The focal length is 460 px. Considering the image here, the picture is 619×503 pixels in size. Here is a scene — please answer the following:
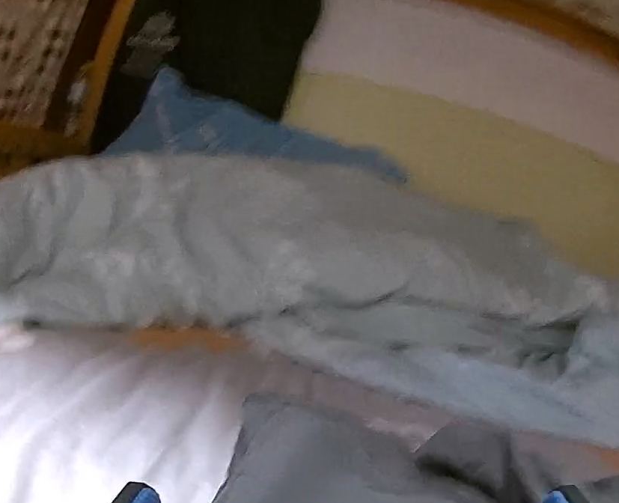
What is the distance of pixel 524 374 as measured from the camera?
0.541 m

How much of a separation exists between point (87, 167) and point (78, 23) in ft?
2.149

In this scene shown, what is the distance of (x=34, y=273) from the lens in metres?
0.534

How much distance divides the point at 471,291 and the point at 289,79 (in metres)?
0.733

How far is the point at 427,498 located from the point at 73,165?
0.673 meters

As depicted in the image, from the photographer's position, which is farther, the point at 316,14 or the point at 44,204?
the point at 316,14

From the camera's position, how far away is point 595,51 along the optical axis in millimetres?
1009

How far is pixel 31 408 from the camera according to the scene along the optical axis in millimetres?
285

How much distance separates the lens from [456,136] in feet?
3.603

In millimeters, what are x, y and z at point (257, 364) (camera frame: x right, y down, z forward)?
(-61, 130, 523)

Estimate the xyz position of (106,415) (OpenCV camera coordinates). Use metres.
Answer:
(-0.157, 0.116, 0.309)

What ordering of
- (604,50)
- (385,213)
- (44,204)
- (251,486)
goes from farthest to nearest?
(604,50) > (385,213) > (44,204) > (251,486)

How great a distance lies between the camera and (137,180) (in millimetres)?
684

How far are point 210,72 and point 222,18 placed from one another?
155 mm

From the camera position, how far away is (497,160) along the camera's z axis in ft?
3.564

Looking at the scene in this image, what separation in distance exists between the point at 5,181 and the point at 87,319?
0.885 feet

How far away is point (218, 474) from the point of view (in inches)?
10.89

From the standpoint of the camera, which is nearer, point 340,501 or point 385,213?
point 340,501

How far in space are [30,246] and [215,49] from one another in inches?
29.98

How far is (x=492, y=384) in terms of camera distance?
1.769 feet

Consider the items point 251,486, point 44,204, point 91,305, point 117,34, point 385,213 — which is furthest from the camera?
point 117,34

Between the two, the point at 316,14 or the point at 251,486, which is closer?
the point at 251,486

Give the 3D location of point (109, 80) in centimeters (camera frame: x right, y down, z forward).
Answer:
(-54.9, -49.8, 113.6)
